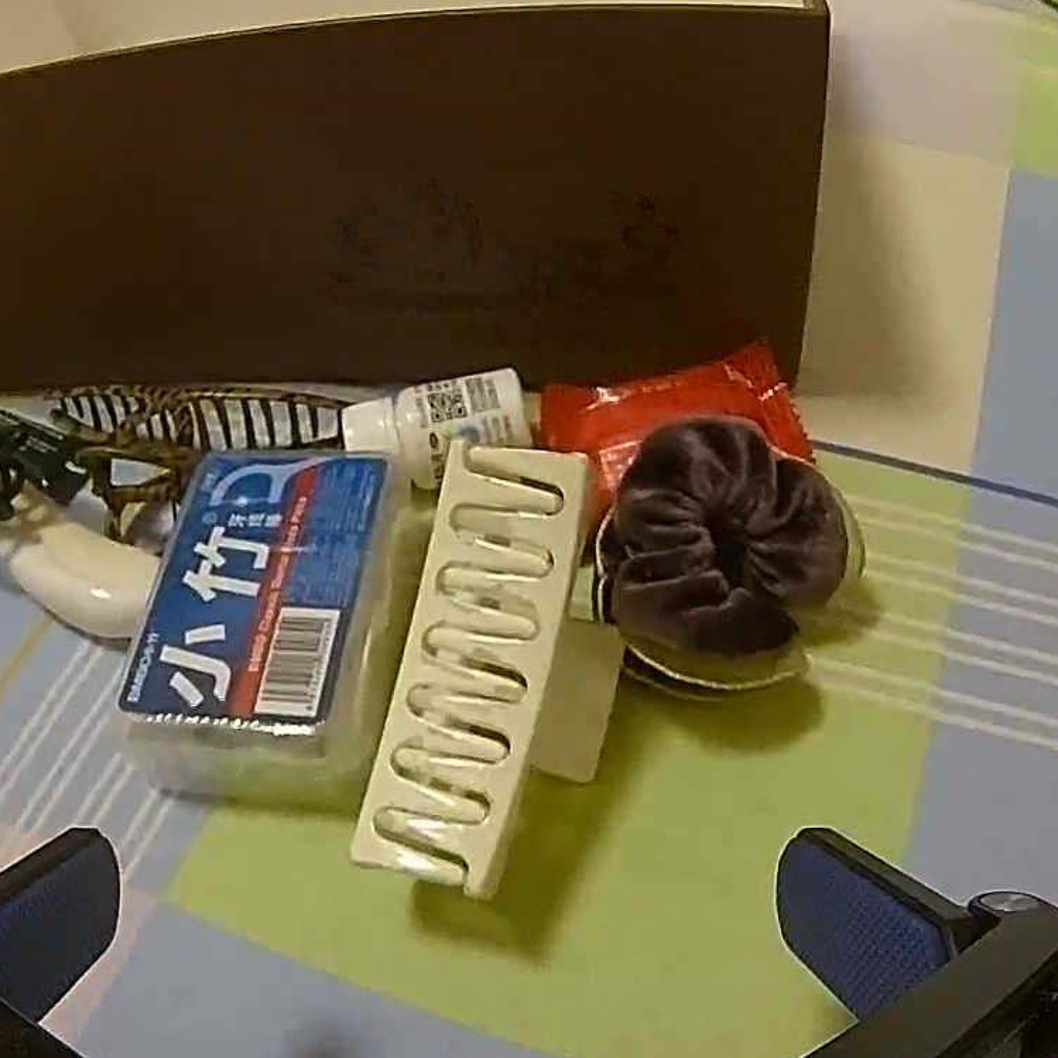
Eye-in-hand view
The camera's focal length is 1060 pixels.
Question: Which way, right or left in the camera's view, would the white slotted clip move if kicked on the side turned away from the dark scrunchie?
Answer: right

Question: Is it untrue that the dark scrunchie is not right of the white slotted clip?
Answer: yes

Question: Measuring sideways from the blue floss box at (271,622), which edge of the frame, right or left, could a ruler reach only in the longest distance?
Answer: right

